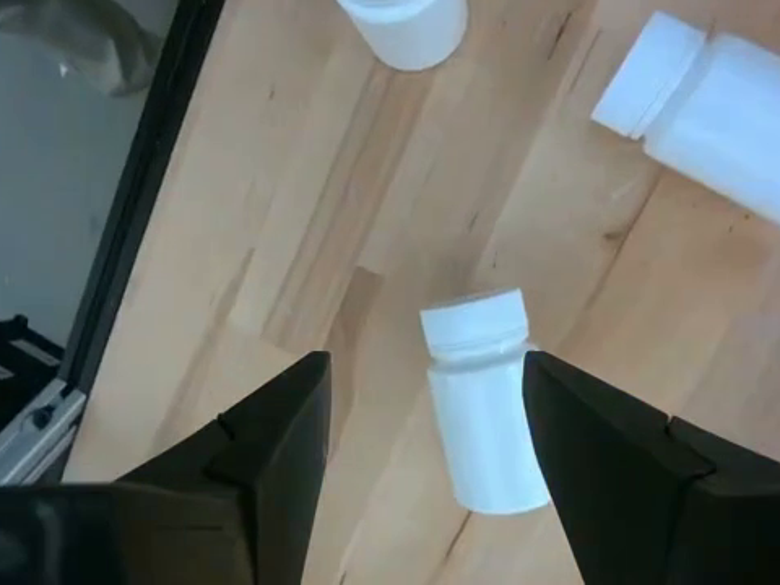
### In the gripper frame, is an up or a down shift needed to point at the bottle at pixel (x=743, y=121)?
up

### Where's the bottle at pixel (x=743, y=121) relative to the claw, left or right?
right

